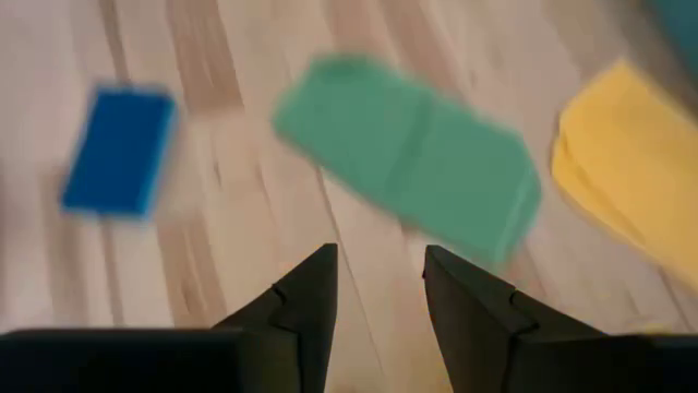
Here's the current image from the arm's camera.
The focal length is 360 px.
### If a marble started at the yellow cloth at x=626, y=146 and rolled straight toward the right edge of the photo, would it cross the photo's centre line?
no

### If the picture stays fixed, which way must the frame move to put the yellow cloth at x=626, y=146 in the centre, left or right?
right

